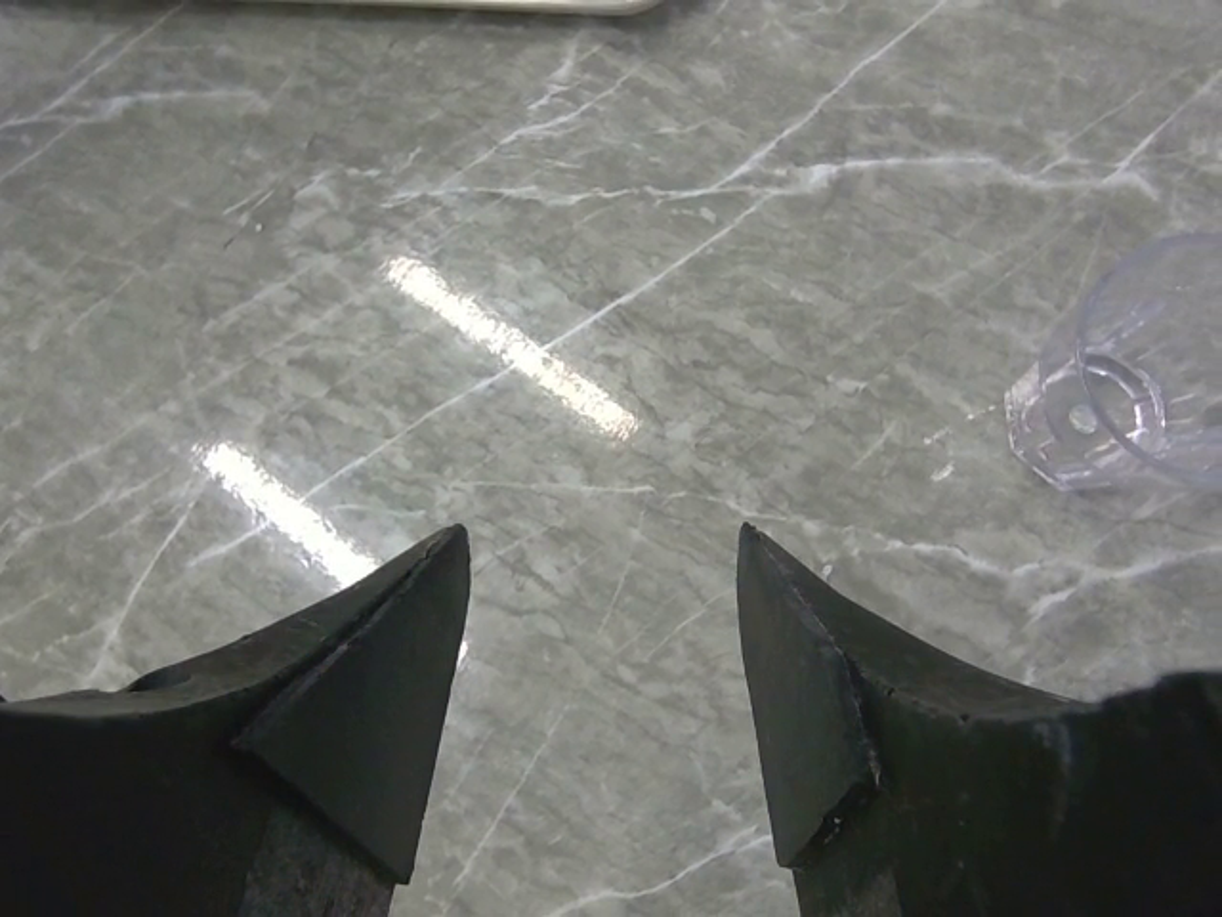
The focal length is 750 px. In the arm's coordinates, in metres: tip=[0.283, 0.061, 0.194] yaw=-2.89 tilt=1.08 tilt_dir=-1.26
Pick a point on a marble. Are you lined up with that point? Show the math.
Marble: pixel (592, 291)
Going straight down, the gripper lands at: (666, 581)
Offset right in the image ≈ -0.033 m
Offset up in the image ≈ 0.136 m
Image right, in the arm's axes = (cos(yaw), sin(yaw)) = (cos(-2.89), sin(-2.89)) = (-0.969, -0.249)
Image up, in the arm's axes = (-sin(yaw), cos(yaw)) = (0.249, -0.969)
Move = offset right * image right + offset up * image up = -0.033 * (-0.969, -0.249) + 0.136 * (0.249, -0.969) = (0.066, -0.124) m
New position = tip + move = (0.283, 0.061) + (0.066, -0.124) = (0.349, -0.063) m
Length of the move = sqrt(0.066^2 + (-0.124)^2) = 0.140 m
Lined up (within 0.02 m)? 0.140 >= 0.02, so no
